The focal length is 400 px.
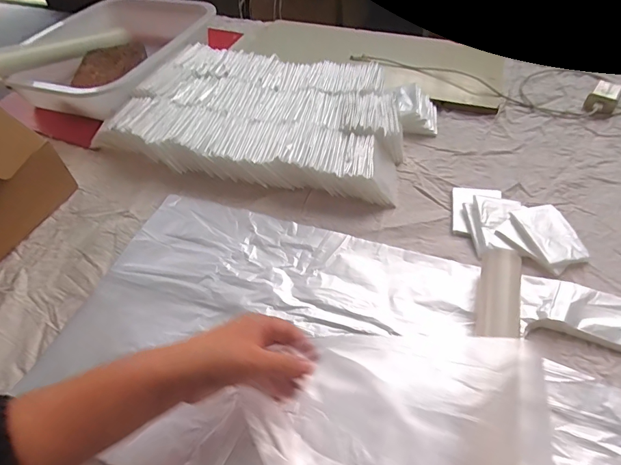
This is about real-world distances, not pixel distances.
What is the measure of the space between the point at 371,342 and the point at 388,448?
9.1 centimetres

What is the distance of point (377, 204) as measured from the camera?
1.801 feet

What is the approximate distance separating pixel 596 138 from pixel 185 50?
0.701 m

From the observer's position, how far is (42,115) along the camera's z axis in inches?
29.07

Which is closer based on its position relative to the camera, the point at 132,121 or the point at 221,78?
the point at 132,121

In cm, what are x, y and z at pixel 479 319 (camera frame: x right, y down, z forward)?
(16.8, 8.7, 40.1)

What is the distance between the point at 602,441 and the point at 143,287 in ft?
1.529

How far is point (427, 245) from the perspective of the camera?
19.56 inches

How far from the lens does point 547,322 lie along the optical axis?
0.413m

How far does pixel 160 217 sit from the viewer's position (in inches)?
20.95

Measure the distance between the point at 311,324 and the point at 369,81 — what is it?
16.16 inches

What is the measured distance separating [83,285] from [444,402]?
410 mm

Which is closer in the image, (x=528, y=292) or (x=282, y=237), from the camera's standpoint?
(x=528, y=292)

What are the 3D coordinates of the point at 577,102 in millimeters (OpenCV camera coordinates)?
(450, -220, 680)

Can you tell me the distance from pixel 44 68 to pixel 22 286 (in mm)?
505

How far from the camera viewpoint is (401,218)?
53.2 centimetres

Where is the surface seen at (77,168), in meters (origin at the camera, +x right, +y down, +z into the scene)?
(-0.349, -0.096, 0.605)

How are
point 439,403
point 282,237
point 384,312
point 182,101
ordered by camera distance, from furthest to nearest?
1. point 182,101
2. point 282,237
3. point 384,312
4. point 439,403

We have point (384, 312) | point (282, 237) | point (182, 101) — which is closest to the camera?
point (384, 312)

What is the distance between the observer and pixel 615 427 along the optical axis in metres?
0.349

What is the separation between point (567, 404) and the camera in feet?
1.186

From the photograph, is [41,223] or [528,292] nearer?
[528,292]

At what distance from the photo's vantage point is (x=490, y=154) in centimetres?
61.2
